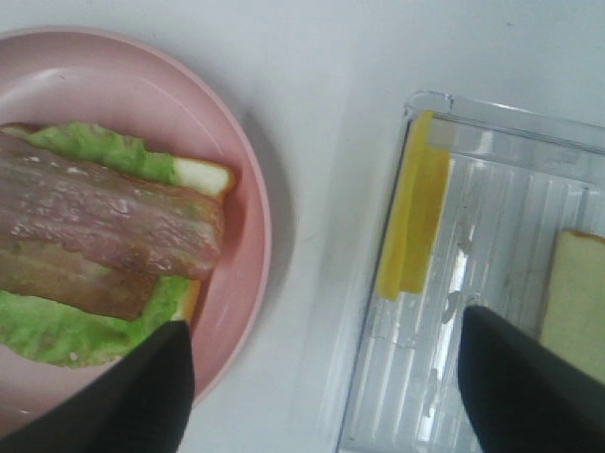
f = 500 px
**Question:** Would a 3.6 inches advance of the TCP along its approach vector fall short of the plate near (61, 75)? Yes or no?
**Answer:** yes

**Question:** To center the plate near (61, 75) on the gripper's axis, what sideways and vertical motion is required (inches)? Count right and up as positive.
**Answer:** -5.1, +2.0

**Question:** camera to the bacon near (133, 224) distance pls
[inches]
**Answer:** 9.4

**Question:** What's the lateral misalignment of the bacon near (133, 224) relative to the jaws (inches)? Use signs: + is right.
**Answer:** -3.3

